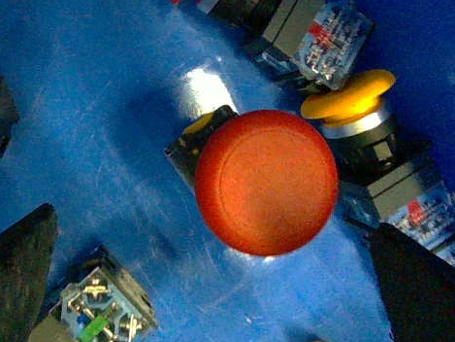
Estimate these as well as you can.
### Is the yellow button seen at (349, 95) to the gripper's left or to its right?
right

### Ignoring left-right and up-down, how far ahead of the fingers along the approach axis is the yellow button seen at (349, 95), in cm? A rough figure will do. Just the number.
5

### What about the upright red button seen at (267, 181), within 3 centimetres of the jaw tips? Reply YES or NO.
YES

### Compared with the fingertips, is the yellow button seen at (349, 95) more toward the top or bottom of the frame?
top

